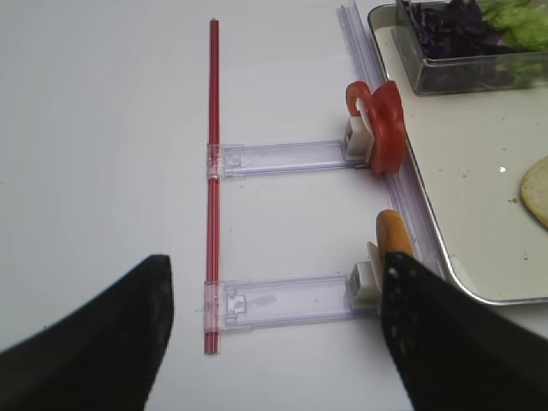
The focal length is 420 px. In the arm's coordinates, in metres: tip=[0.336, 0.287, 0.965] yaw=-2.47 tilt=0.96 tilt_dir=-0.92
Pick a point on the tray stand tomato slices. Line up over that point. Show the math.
Tray stand tomato slices: pixel (381, 128)
Spot straight below the gripper: (269, 390)
Gap right in the image ≈ 0.095 m
Gap up in the image ≈ 0.190 m
Image right, in the arm's axes = (cos(yaw), sin(yaw)) = (cos(-2.47), sin(-2.47)) = (-0.783, -0.622)
Image up, in the arm's axes = (-sin(yaw), cos(yaw)) = (0.622, -0.783)
Move = gap right × image right + gap up × image up = 0.095 × (-0.783, -0.622) + 0.190 × (0.622, -0.783) = (0.044, -0.208) m
Goal = tip + move = (0.336, 0.287) + (0.044, -0.208) = (0.380, 0.079) m
Distance to move = √(0.044² + (-0.208)²) = 0.213 m
Already lined up (within 0.02 m)? 0.213 ≥ 0.02, so no
